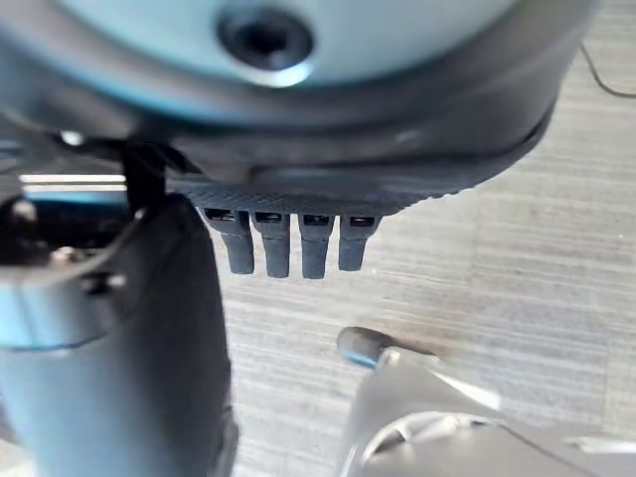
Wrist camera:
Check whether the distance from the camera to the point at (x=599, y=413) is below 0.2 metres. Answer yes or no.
No
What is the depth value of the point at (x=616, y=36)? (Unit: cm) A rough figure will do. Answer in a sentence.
Seen from the camera, the point at (x=616, y=36) lies at a depth of 58 centimetres.
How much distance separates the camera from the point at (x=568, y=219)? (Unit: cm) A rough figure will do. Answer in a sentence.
The range from the camera to the point at (x=568, y=219) is 57 centimetres.
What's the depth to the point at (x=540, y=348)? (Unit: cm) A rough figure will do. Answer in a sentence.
Measured from the camera, the point at (x=540, y=348) is 56 centimetres away.
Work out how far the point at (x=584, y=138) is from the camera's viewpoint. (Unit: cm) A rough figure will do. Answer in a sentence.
The point at (x=584, y=138) appears at a camera distance of 57 centimetres.
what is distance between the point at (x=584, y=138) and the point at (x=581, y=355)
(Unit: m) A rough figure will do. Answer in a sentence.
The 3D distance between the point at (x=584, y=138) and the point at (x=581, y=355) comes to 0.41 metres.
